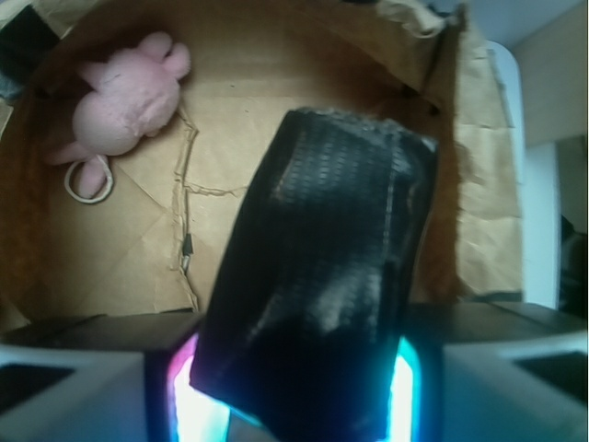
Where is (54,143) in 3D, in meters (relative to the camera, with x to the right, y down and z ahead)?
(-0.137, -0.050, 0.175)

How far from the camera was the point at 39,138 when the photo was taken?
17.6cm

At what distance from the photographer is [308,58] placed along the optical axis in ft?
0.65

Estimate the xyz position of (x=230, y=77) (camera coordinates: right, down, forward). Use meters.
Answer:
(-0.033, -0.097, 0.198)

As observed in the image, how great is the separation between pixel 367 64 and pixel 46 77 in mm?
197

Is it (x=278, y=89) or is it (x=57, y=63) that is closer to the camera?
(x=57, y=63)

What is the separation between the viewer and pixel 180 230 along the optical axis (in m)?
0.20

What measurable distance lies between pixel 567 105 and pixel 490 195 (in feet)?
0.46

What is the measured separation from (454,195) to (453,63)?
4.8 cm

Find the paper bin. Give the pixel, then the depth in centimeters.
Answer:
(478, 183), 10.4 centimeters

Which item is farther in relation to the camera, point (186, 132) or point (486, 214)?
point (186, 132)

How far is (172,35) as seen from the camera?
17.0 centimetres

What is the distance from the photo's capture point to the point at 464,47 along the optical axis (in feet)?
0.32

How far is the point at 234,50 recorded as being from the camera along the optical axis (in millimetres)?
189

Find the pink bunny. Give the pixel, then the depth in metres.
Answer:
[120, 96], 0.158 metres

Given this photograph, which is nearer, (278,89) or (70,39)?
(70,39)

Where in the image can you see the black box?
(322, 277)

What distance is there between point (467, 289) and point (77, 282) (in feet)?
0.72

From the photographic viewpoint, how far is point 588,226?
0.737 ft

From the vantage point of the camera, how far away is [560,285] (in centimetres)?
22.5
